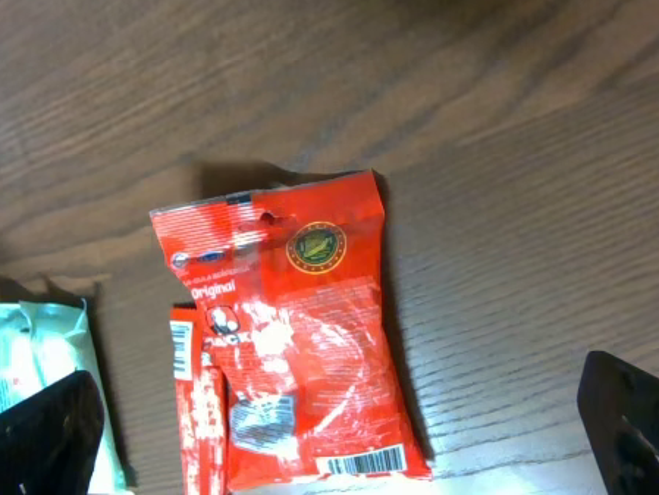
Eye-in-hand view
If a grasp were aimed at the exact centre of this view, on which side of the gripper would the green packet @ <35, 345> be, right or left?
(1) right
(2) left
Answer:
2
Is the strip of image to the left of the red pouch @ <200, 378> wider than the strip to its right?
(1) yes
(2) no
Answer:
2
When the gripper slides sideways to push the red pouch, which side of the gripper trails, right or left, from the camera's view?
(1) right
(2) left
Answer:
1
